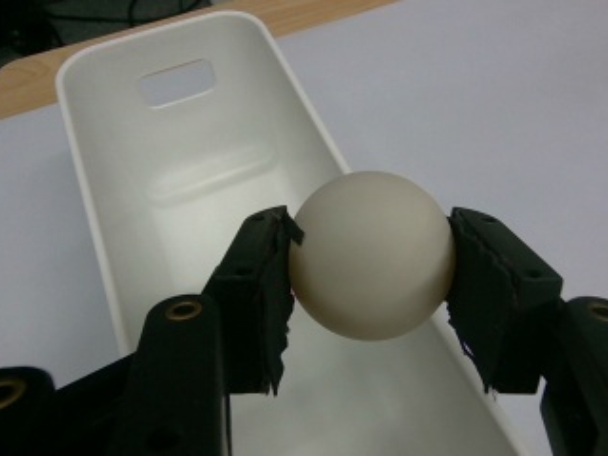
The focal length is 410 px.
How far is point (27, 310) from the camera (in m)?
0.233
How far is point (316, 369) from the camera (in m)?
0.214
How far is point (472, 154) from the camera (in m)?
0.280
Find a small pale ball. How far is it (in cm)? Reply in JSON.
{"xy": [394, 289], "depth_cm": 8.6}
